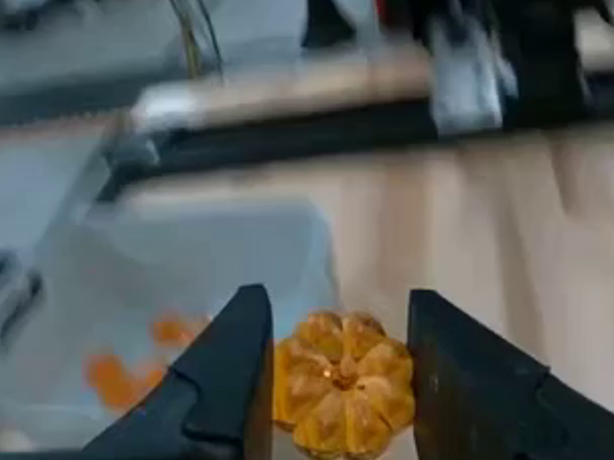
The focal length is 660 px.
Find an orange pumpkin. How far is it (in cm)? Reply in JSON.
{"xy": [345, 402], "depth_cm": 9.4}
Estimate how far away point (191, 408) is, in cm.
6.7
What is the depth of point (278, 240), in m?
0.39
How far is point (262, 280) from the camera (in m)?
0.41
